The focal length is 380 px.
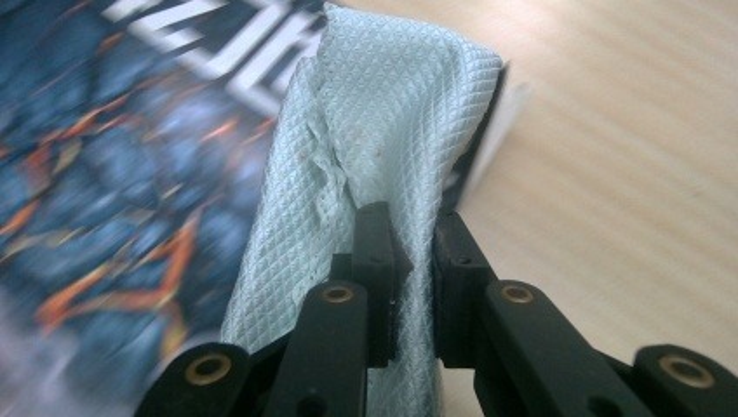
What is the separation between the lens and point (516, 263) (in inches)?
4.97

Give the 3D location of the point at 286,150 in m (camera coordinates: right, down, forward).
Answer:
(-0.022, -0.015, 0.101)

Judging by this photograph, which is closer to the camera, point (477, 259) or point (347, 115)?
point (477, 259)

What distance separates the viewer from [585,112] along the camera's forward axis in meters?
0.15

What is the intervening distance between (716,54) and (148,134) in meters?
0.23

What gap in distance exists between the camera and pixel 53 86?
12.6cm

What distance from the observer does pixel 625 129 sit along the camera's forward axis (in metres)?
0.15

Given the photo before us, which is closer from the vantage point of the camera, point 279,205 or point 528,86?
point 279,205

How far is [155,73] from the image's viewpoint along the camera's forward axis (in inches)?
5.11

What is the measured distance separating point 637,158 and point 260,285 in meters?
0.14

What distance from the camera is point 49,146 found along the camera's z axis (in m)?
0.12

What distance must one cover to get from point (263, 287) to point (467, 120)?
64mm

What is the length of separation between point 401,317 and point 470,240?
2.2 cm

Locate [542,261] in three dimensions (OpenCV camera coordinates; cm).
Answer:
(5.9, 1.8, 12.7)

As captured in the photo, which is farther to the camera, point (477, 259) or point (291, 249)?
point (291, 249)

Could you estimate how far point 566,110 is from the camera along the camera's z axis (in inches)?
5.88

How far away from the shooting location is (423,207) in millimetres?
87
